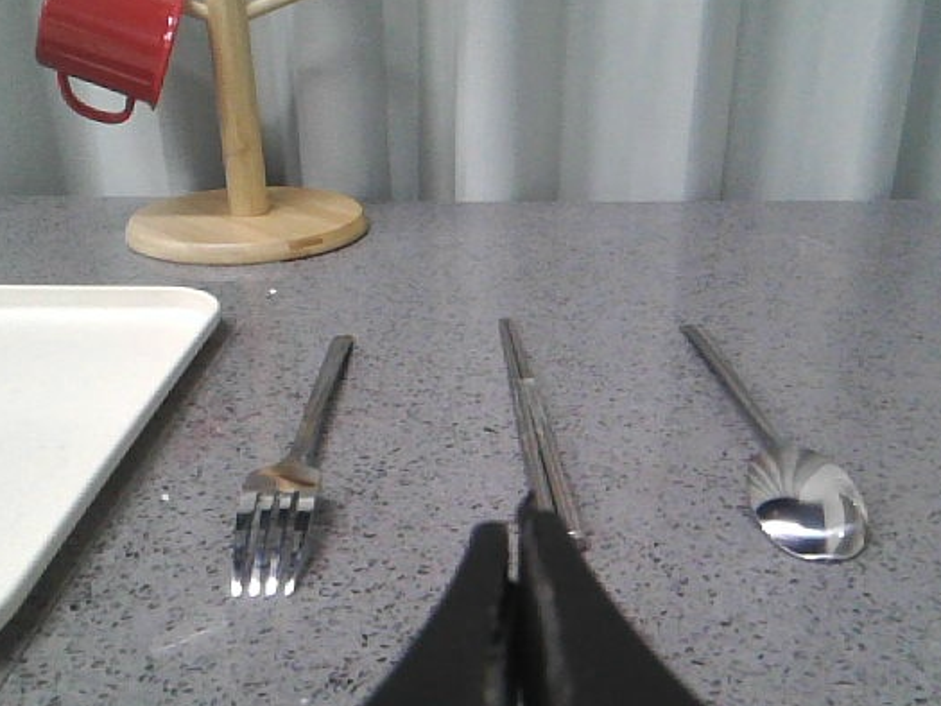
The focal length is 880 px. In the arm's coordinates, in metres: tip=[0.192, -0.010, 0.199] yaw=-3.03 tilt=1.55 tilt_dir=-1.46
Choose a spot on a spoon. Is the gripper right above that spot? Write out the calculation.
Spoon: at (805, 504)
Spot straight below the gripper: below the image
Gap right in the image ≈ 0.095 m
Gap up in the image ≈ 0.156 m
Image right, in the arm's axes = (cos(yaw), sin(yaw)) = (cos(-3.03), sin(-3.03)) = (-0.994, -0.111)
Image up, in the arm's axes = (-sin(yaw), cos(yaw)) = (0.111, -0.994)
Move = gap right * image right + gap up * image up = 0.095 * (-0.994, -0.111) + 0.156 * (0.111, -0.994) = (-0.077, -0.166) m
Goal = tip + move = (0.192, -0.010) + (-0.077, -0.166) = (0.115, -0.176) m
Length of the move = sqrt((-0.077)^2 + (-0.166)^2) = 0.183 m
Lined up (within 0.02 m)? 0.183 >= 0.02, so no
